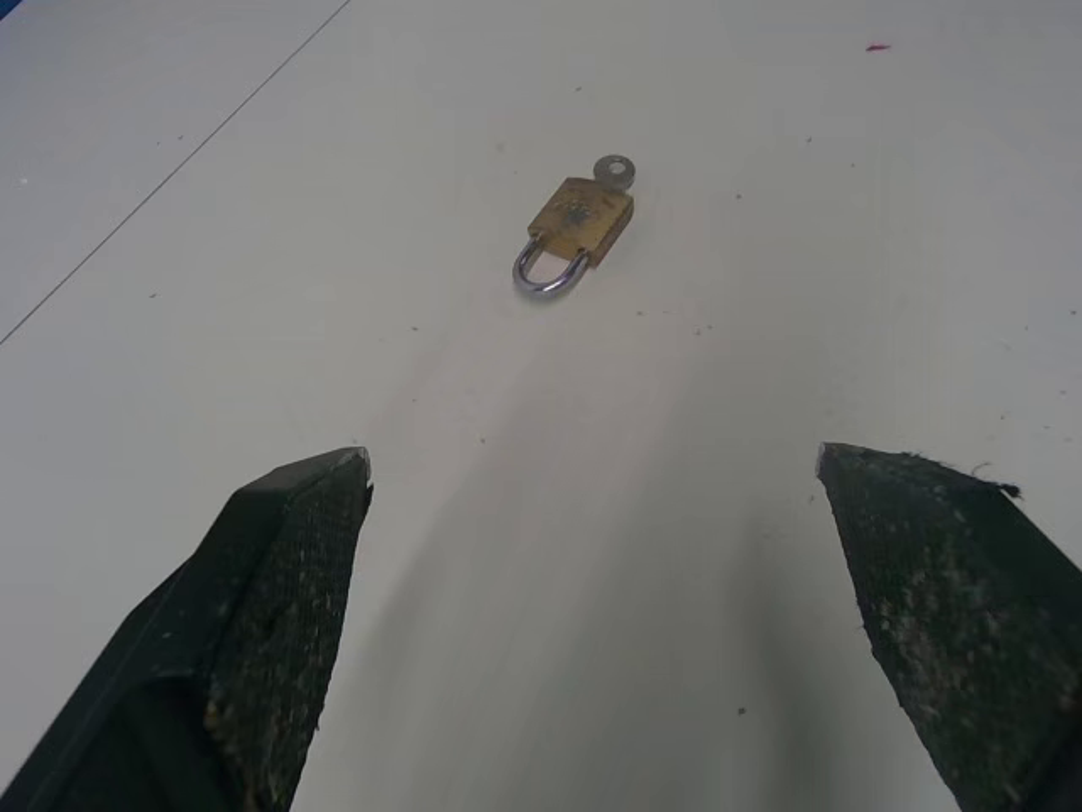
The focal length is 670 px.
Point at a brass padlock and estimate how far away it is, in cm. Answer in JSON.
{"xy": [584, 219], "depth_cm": 18.7}
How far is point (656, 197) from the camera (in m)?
0.196
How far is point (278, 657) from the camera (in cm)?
6.9
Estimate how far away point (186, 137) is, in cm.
26.7
